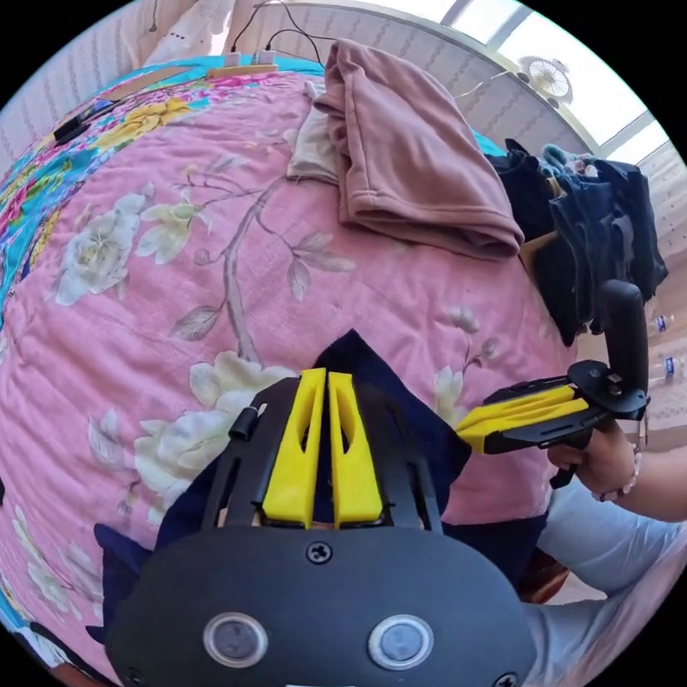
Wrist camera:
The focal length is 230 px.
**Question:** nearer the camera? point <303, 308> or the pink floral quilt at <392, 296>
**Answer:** point <303, 308>

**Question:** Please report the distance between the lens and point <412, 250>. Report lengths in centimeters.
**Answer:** 28.0 cm

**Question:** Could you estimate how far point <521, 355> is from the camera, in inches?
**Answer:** 11.3 in

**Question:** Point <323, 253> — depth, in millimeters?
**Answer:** 237 mm

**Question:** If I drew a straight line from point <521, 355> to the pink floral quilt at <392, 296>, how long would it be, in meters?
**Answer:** 0.221 m

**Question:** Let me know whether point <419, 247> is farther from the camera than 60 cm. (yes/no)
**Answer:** no

